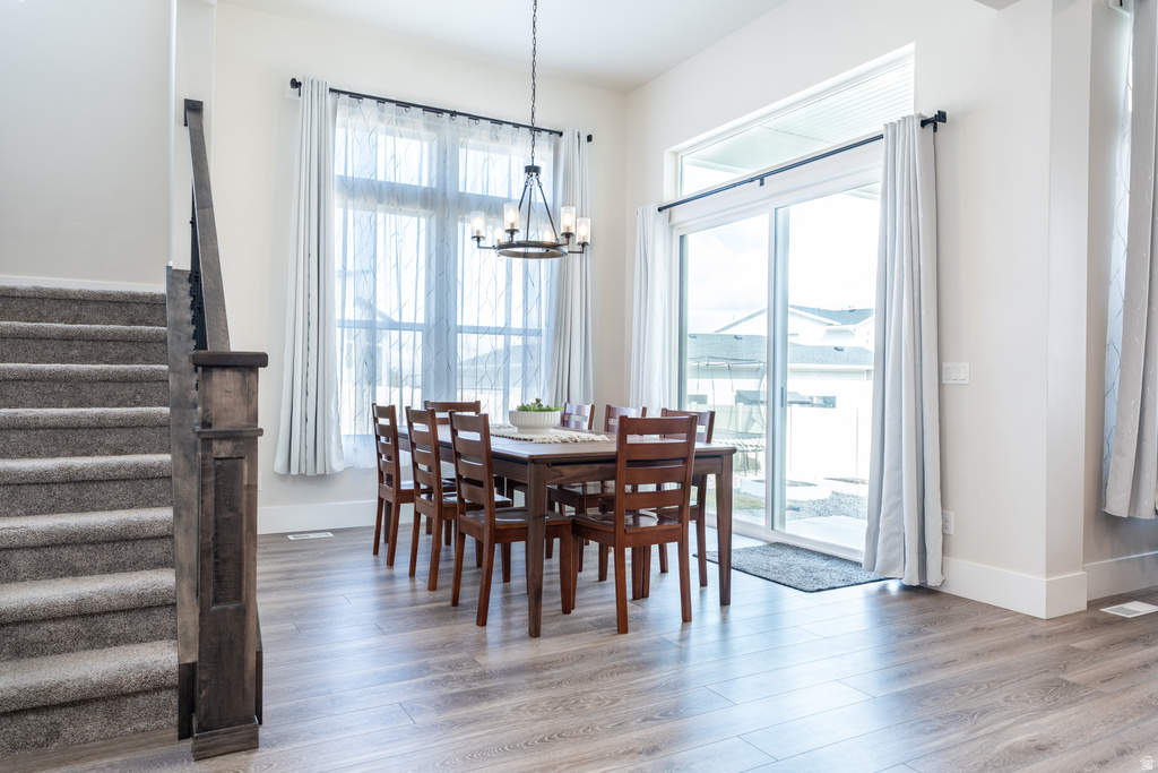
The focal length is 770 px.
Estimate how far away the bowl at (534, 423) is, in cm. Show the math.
Endpoints: (509, 422), (559, 422)
Physical size: about 30.6 cm
Size in the image = 559 - 509 = 50 px
Depth = focal length * physical size / size in the image = 770 * 30.6 / 50 = 471.2 cm
